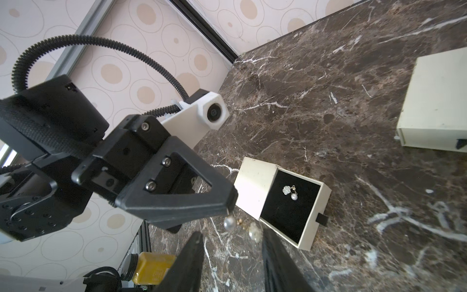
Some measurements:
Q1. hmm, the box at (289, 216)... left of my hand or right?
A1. Right.

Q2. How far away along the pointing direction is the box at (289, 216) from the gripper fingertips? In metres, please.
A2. 0.089 metres.

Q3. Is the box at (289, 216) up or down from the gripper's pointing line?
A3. Down.

